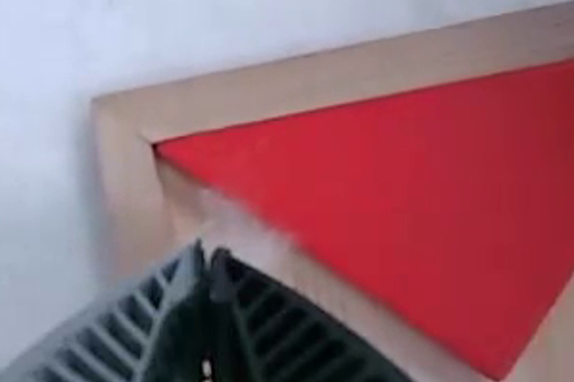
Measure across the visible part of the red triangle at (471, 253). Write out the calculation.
True size: about 5.0 cm
Opposite edges: (437, 85), (497, 379)
Size in pixels = sqrt((497 - 437)^2 + (379 - 85)^2) = 300 px
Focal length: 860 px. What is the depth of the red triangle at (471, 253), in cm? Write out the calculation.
Distance from the camera = focal length * true size / size in pixels = 860 * 5.0 / 300 = 14.3 cm
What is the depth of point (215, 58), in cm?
15.8
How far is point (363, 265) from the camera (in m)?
0.145
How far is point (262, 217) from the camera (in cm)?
14.7
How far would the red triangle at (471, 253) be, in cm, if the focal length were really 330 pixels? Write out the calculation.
Distance from the camera = focal length * true size / size in pixels = 330 * 5.0 / 300 = 5.5 cm
